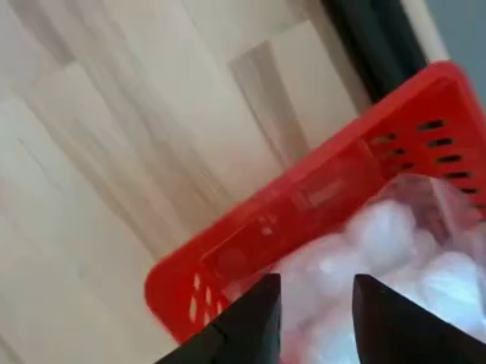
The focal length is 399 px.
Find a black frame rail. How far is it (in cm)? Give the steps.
Position in the image: (378, 43)
Edge pixels: (348, 51), (409, 21)
Span in pixels = sqrt((409 - 348)^2 + (51 - 21)^2) = 68 px
Actual span ≈ 2.6 cm
Distance = focal length * actual span / span in pixels = 399 * 2.6 / 68 = 15.3 cm
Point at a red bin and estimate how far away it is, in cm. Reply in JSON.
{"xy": [256, 239], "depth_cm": 16.5}
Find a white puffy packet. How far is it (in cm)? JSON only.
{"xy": [440, 288], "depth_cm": 13.5}
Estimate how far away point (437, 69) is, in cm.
11.7
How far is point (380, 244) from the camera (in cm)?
14.2
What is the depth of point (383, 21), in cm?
15.5
